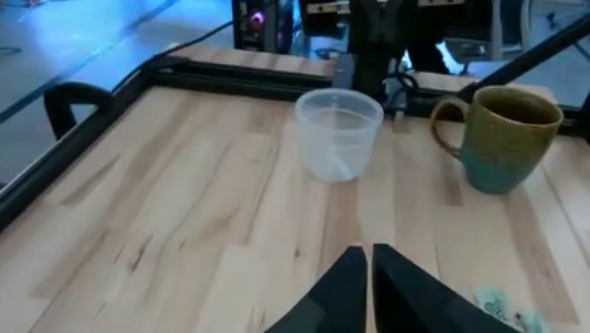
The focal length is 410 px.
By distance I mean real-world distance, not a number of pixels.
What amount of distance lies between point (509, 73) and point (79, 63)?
2918mm

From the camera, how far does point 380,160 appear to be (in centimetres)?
55.7

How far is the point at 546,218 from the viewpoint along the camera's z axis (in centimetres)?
46.9

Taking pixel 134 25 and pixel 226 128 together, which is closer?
pixel 226 128

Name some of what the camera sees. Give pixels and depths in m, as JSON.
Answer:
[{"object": "brown mug", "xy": [502, 136], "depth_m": 0.439}]

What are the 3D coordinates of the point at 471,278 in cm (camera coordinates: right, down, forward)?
(17.9, 11.3, 39.1)

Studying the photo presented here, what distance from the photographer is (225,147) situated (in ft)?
1.872

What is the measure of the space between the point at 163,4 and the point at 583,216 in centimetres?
420.7

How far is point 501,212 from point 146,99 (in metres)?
0.548

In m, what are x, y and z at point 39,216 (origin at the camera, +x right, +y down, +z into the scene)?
(-0.267, 0.054, 0.450)

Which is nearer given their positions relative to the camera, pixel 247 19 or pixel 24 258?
pixel 24 258

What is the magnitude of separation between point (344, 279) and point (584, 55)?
14.117ft

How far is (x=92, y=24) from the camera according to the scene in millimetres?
3492

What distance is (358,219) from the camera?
460mm

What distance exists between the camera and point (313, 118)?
20.83 inches

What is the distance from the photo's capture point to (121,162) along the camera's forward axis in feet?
1.756

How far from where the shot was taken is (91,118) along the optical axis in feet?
1.932

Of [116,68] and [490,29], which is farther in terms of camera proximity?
[116,68]
